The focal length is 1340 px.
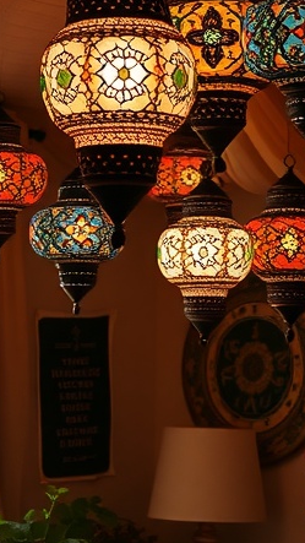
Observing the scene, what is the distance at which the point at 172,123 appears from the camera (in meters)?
2.20

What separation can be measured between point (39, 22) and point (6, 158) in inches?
42.6

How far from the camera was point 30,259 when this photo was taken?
5452 mm

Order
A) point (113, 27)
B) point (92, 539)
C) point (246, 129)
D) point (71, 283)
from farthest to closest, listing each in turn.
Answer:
point (92, 539) > point (246, 129) > point (71, 283) > point (113, 27)

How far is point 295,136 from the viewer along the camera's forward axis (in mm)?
4526

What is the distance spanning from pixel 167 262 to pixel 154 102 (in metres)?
1.12

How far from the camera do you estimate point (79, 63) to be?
7.11ft

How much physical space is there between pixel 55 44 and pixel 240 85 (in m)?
0.58

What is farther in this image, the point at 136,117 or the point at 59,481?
the point at 59,481

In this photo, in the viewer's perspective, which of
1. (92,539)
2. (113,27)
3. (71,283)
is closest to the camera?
(113,27)

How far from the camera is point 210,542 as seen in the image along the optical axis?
536 cm

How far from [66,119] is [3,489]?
3.22 m

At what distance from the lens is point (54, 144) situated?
550 cm

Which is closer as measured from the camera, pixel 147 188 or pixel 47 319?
pixel 147 188

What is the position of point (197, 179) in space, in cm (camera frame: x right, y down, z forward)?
(12, -24, 353)

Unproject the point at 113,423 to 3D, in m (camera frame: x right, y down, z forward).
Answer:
(-0.17, 0.65, 5.77)

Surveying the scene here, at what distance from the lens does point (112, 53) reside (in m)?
2.15

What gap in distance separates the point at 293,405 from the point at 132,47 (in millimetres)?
3418

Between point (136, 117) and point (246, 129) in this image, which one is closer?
point (136, 117)

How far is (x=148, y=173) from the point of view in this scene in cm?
222

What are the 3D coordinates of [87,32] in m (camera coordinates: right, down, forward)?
(-0.10, -0.38, 2.17)

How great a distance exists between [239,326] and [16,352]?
0.99 meters

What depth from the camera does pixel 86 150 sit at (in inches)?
87.5
